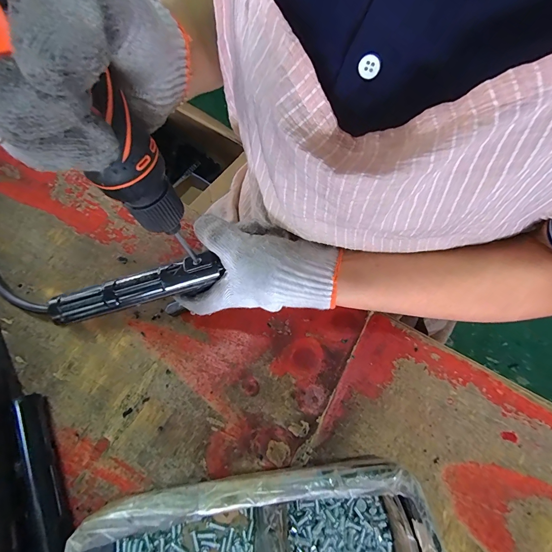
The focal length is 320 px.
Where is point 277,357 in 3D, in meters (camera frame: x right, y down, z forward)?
(0.002, 0.083, 0.325)

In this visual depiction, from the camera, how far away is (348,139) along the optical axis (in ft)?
0.557

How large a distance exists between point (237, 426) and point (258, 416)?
2.2cm

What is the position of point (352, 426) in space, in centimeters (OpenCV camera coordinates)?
(7.3, 14.4, 30.4)

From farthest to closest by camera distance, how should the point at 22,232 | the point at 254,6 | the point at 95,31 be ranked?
the point at 22,232
the point at 254,6
the point at 95,31

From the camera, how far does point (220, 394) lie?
31.2 centimetres

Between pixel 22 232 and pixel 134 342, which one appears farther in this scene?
pixel 22 232

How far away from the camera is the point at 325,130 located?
0.544ft

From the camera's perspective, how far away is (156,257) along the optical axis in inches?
14.23

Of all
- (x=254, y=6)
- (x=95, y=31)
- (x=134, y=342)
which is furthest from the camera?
(x=134, y=342)

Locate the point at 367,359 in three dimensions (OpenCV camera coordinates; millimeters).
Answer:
(94, 85, 326)

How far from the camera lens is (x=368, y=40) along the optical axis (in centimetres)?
15.5

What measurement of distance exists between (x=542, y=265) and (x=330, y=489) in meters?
0.229

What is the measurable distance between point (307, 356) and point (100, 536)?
0.688 ft

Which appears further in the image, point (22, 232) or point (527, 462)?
point (22, 232)

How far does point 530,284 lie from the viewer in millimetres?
241

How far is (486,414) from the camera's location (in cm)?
31.2

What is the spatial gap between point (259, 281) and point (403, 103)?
0.149 metres

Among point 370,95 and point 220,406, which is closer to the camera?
point 370,95

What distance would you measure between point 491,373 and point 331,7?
34.8 centimetres

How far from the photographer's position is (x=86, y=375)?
1.026 ft

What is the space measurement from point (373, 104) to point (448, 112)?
46 millimetres

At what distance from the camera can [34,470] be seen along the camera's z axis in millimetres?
261
